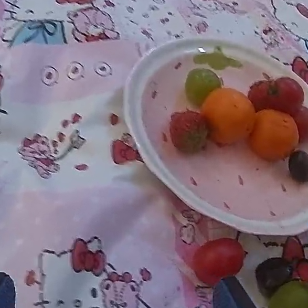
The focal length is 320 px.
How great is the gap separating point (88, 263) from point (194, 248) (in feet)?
0.23

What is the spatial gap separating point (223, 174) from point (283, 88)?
0.09 meters

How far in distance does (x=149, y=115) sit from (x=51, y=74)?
0.09 metres

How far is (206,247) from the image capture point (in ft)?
0.64

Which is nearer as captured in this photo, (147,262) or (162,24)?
(147,262)

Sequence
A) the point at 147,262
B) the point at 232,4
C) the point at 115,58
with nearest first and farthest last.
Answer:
the point at 147,262 → the point at 115,58 → the point at 232,4

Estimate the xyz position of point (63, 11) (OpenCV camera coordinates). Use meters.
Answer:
(-0.087, -0.147, 0.296)

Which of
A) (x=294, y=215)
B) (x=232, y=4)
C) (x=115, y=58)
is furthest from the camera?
(x=232, y=4)

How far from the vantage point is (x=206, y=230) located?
21.4 cm

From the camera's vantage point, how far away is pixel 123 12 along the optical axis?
0.32 m

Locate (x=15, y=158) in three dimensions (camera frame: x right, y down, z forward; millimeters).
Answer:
(-96, 2, 211)

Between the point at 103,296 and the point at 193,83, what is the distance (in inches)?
7.13

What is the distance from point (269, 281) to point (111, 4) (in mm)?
301

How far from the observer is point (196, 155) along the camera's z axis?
0.827ft

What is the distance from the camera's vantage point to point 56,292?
163 mm

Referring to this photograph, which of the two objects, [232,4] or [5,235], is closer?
[5,235]

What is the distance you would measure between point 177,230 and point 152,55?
0.15 m

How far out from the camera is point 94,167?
0.716ft

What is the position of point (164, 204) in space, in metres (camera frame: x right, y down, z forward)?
(0.007, 0.034, 0.213)

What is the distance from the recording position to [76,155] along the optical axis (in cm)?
22.5

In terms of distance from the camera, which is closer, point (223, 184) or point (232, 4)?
point (223, 184)

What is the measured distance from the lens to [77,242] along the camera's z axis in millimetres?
179

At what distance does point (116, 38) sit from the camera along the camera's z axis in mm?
281
